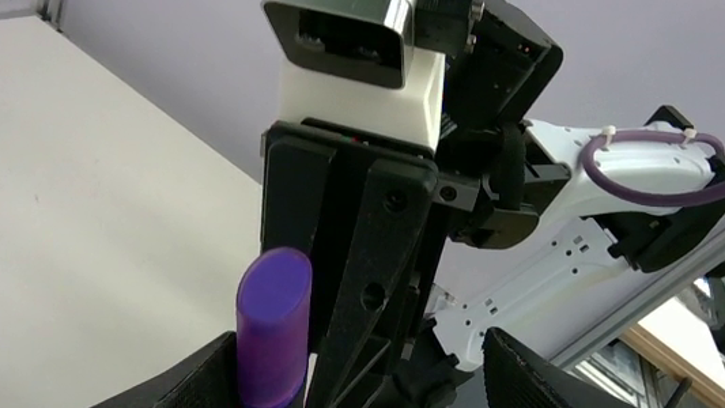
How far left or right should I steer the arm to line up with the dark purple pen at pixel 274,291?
The lateral move that lines the hand up with the dark purple pen at pixel 274,291 is 1.7 centimeters to the left.
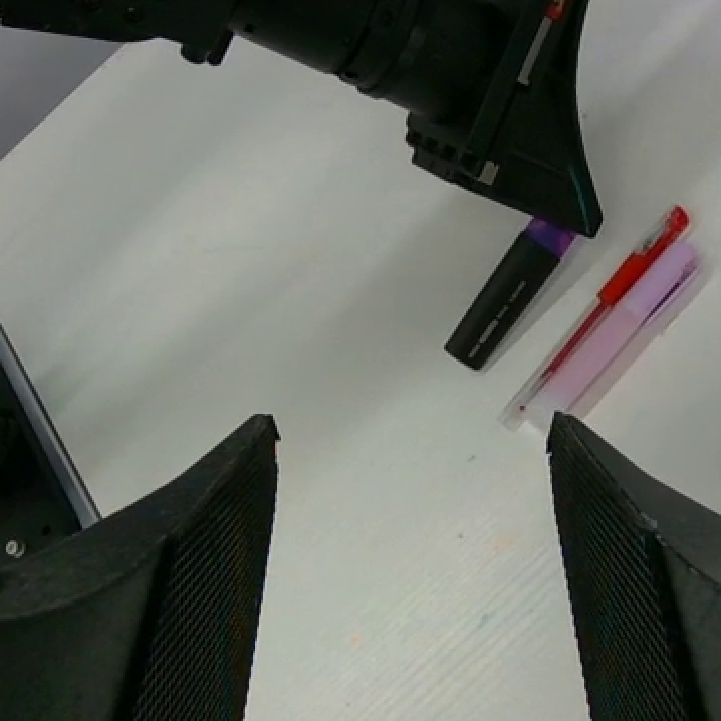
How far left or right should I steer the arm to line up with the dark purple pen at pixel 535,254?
The lateral move that lines the hand up with the dark purple pen at pixel 535,254 is 6.1 centimeters to the right.
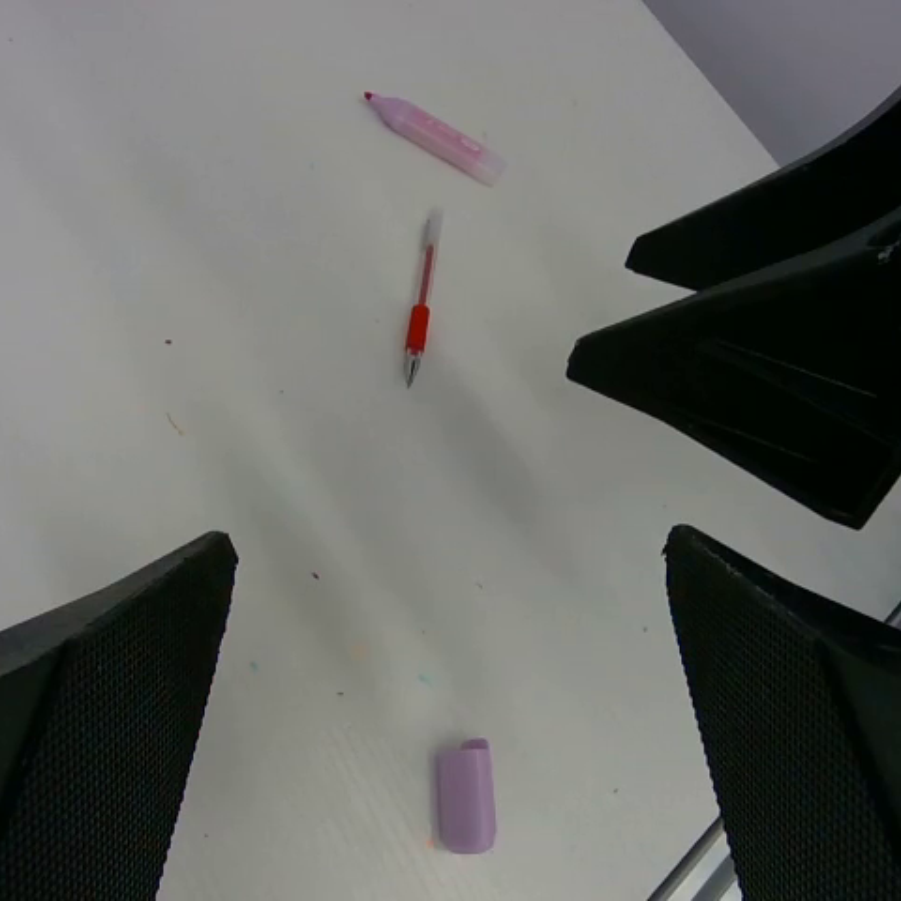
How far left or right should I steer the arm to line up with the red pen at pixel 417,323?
The lateral move that lines the hand up with the red pen at pixel 417,323 is 1.7 centimeters to the left.
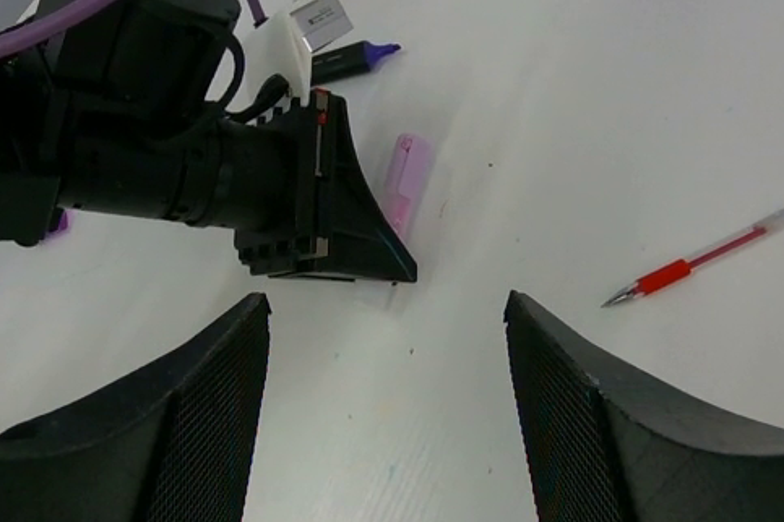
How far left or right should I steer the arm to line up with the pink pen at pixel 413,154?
The lateral move that lines the hand up with the pink pen at pixel 413,154 is 1.8 centimeters to the right.
